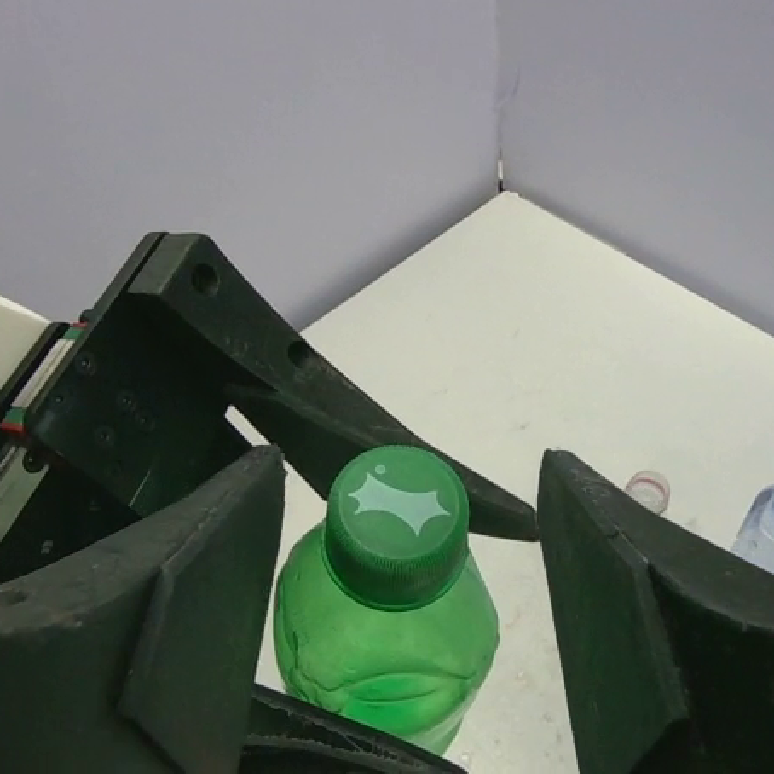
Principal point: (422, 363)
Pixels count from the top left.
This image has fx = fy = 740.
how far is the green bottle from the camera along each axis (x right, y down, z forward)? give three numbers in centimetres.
-0.8, 5.7, 16.4
